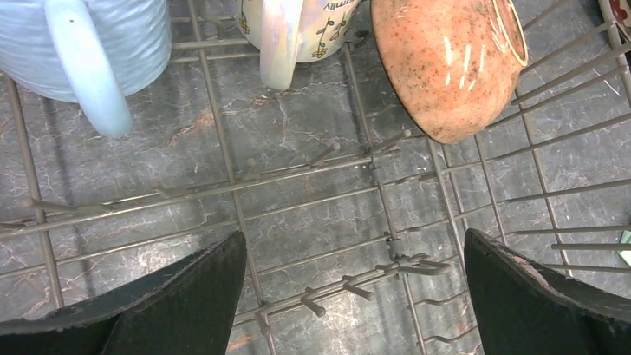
The white flowered mug at (292, 15) and the tan speckled bowl at (448, 32) differ in distance from the gripper's fingertips, and the closer object is the white flowered mug.
To be in the horizontal centre of the wrist-camera image, the light-blue ribbed mug at (78, 35) would need to be nudged to the right.
